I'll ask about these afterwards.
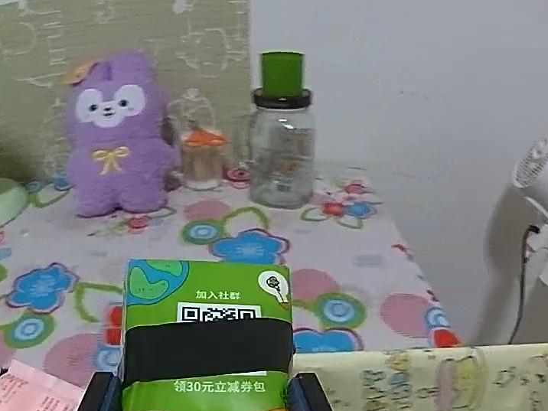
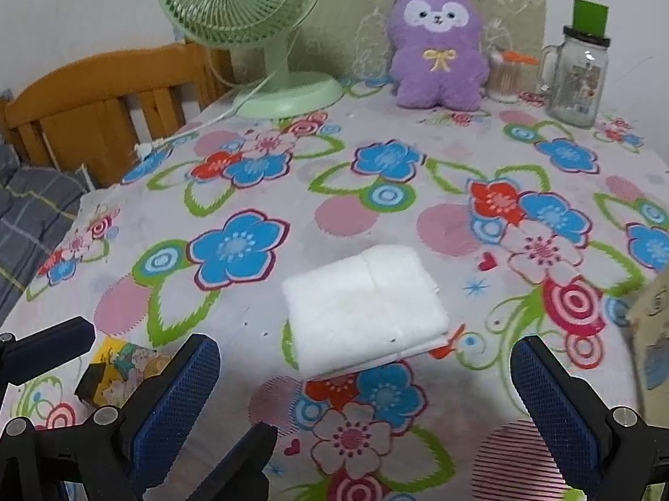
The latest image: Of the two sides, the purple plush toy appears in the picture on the right.
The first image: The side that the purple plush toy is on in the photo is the left.
